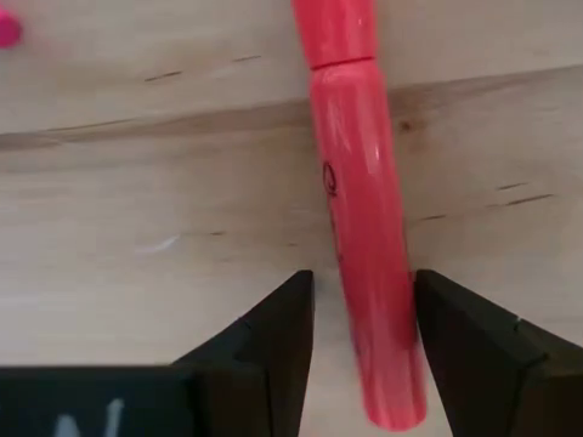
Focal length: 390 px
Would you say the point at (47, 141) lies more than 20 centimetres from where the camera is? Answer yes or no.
No.
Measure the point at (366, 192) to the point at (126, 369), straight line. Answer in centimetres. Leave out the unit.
6.0
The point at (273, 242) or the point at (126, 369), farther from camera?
point at (273, 242)
